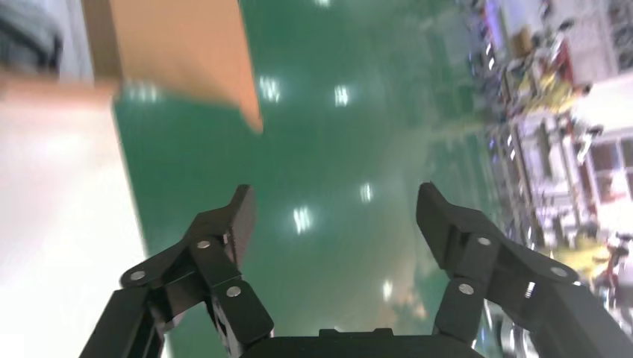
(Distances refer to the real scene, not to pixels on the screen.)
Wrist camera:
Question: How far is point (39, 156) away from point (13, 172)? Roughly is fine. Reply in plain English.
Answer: 0.02 m

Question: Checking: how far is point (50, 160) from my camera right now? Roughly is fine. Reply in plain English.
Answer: I'd say 0.29 m.

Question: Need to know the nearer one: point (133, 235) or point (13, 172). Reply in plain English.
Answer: Point (13, 172), by the look of it.

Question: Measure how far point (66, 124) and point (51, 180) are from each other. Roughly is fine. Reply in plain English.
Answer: My estimate is 0.05 m.

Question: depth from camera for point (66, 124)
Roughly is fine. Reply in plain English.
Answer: The camera is 0.30 m from point (66, 124).

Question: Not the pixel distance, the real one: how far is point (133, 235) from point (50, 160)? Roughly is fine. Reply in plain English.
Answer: Looks like 0.10 m.

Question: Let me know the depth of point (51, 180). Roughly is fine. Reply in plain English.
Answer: Estimated at 0.29 m.

